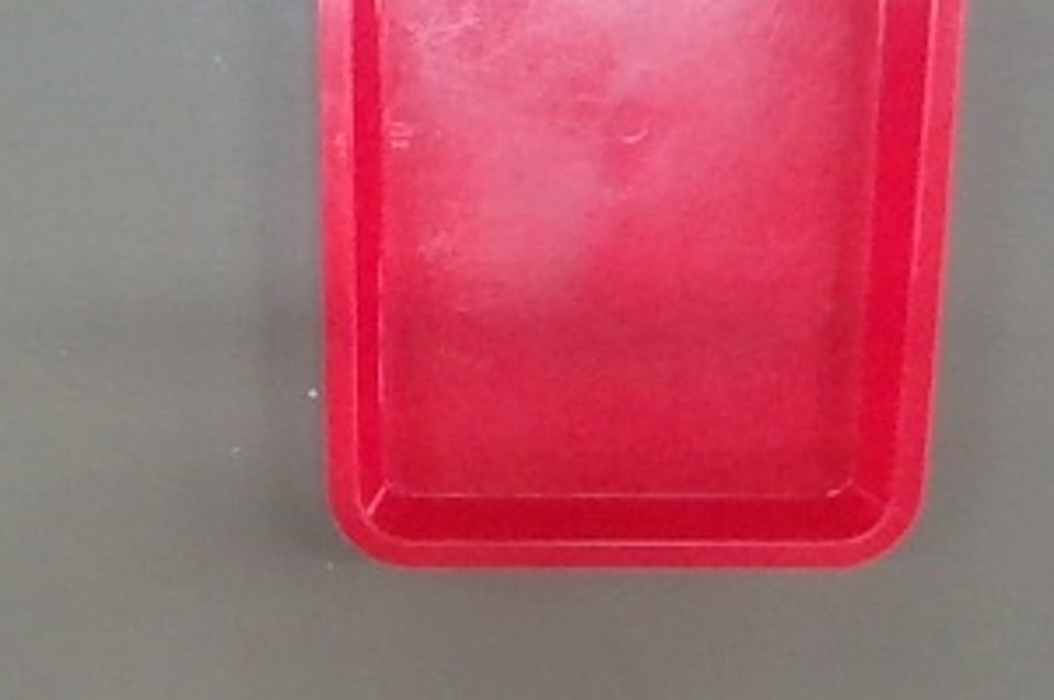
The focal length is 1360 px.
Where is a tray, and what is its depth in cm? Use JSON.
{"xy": [646, 19], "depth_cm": 57.9}
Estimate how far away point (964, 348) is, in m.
0.610
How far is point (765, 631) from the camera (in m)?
0.643
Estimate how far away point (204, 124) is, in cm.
59.2
